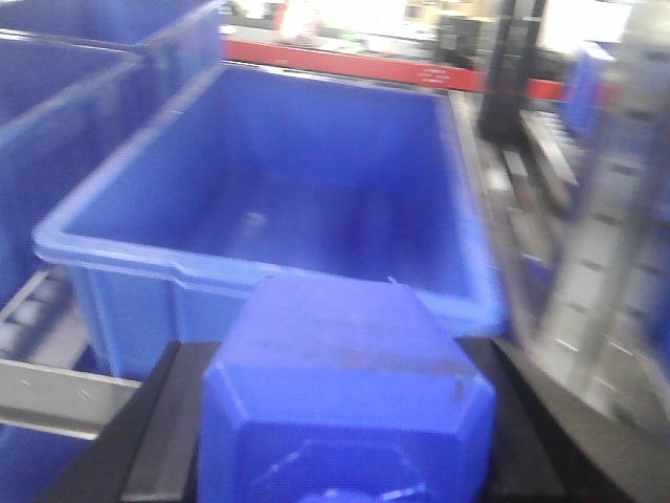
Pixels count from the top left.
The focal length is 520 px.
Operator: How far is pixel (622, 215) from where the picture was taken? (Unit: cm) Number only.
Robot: 49.8
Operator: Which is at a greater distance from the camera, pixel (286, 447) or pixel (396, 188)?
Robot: pixel (396, 188)
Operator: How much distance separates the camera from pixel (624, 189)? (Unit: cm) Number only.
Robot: 49.0
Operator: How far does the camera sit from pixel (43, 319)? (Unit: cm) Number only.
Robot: 56.2
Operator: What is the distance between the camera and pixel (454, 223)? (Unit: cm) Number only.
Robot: 51.4
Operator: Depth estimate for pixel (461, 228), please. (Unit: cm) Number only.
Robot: 49.8
